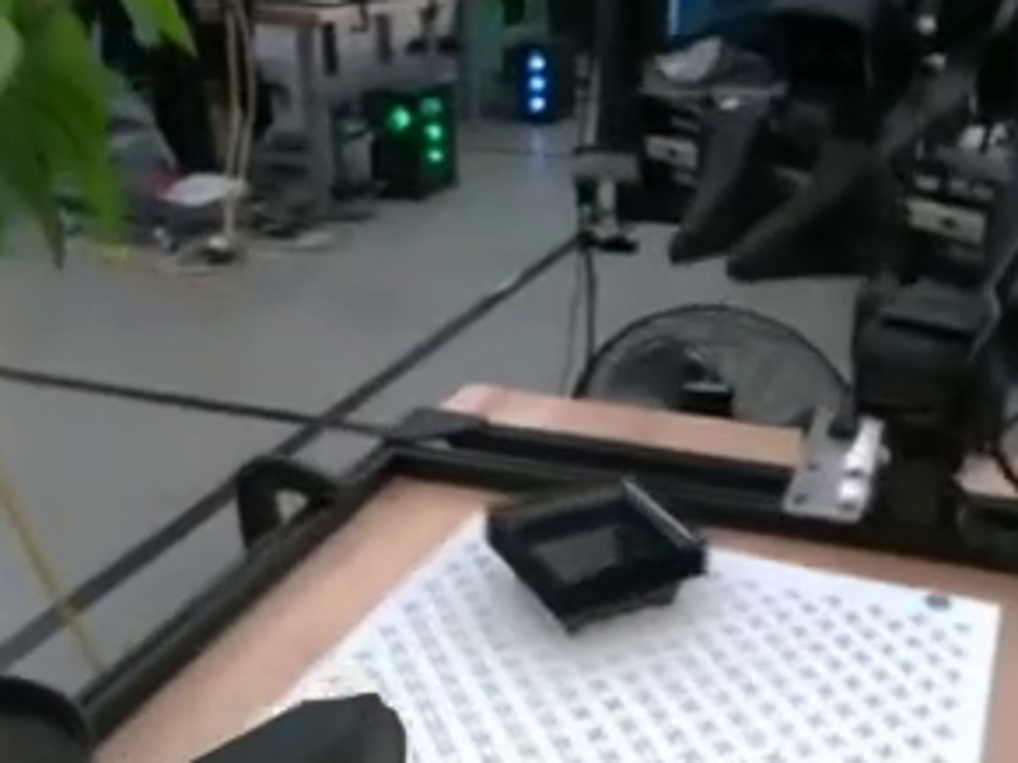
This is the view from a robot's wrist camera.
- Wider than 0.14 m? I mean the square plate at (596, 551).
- nope
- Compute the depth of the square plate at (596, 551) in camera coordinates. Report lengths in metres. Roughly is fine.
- About 0.42 m.
